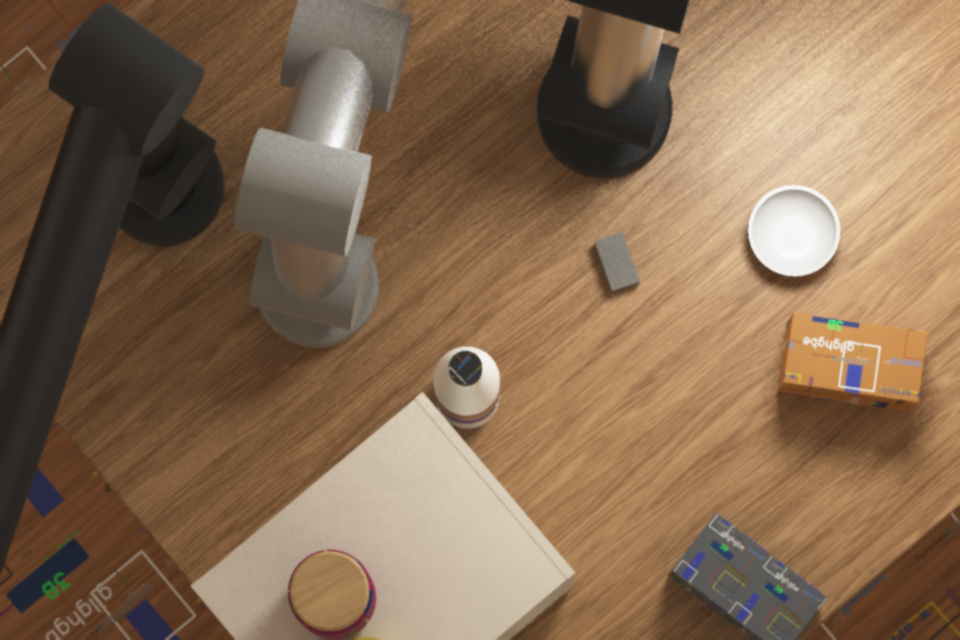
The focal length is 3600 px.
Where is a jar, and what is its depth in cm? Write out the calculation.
Position in the image: (332, 594)
Opposite edges: (300, 562), (364, 626)
Size in pixels = √((364 − 300)² + (626 − 562)²) = 91 px
Actual size ≈ 7.9 cm
Distance = focal length × actual size / size in pixels = 3600 × 7.9 / 91 = 312.5 cm
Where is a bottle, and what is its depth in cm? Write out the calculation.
Position in the image: (467, 387)
Opposite edges: (434, 388), (499, 388)
Size in pixels = 499 − 434 = 65 px
Actual size ≈ 5.9 cm
Distance = focal length × actual size / size in pixels = 3600 × 5.9 / 65 = 326.8 cm
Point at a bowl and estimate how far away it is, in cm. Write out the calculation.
Position in the image: (794, 230)
Opposite edges: (749, 231), (839, 231)
Size in pixels = 839 − 749 = 90 px
Actual size ≈ 8.5 cm
Distance = focal length × actual size / size in pixels = 3600 × 8.5 / 90 = 340.0 cm
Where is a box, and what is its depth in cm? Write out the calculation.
Position in the image: (852, 362)
Opposite edges: (783, 352), (922, 372)
Size in pixels = √((922 − 783)² + (372 − 352)²) = 140 px
Actual size ≈ 12.9 cm
Distance = focal length × actual size / size in pixels = 3600 × 12.9 / 140 = 331.7 cm
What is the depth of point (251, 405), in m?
3.39
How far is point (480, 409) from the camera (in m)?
3.25
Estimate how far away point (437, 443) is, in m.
3.14
